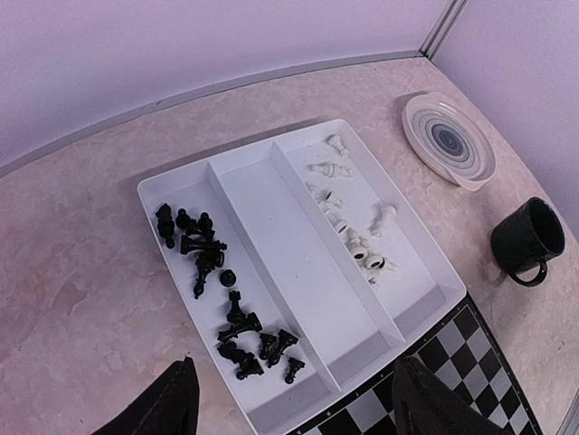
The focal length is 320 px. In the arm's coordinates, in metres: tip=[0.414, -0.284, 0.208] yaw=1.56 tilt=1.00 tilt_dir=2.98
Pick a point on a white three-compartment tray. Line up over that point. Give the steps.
White three-compartment tray: pixel (302, 283)
Where the gripper would land: (246, 383)
Offset right in the picture ≈ 0.055 m
Offset up in the picture ≈ 0.100 m
Picture right, in the arm's axes = (cos(yaw), sin(yaw)) = (cos(1.56), sin(1.56)) = (0.011, 1.000)
Picture up, in the arm's axes = (-sin(yaw), cos(yaw)) = (-1.000, 0.011)
Move = offset right × picture right + offset up × picture up = 0.055 × (0.011, 1.000) + 0.100 × (-1.000, 0.011) = (-0.099, 0.056) m
Target = tip + move = (0.414, -0.284) + (-0.099, 0.056) = (0.315, -0.228) m
Length of the move = √((-0.099)² + 0.056²) = 0.114 m
Lined up already (within 0.02 m)? 0.114 ≥ 0.02, so no
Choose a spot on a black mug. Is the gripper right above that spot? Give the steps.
Black mug: pixel (527, 239)
Where the gripper would land: (246, 383)
Offset right in the picture ≈ 0.344 m
Offset up in the picture ≈ 0.134 m
Picture right, in the arm's axes = (cos(yaw), sin(yaw)) = (cos(1.56), sin(1.56)) = (0.011, 1.000)
Picture up, in the arm's axes = (-sin(yaw), cos(yaw)) = (-1.000, 0.011)
Move = offset right × picture right + offset up × picture up = 0.344 × (0.011, 1.000) + 0.134 × (-1.000, 0.011) = (-0.130, 0.345) m
Target = tip + move = (0.414, -0.284) + (-0.130, 0.345) = (0.284, 0.061) m
Length of the move = √((-0.130)² + 0.345²) = 0.369 m
Lined up (within 0.02 m)? 0.369 ≥ 0.02, so no
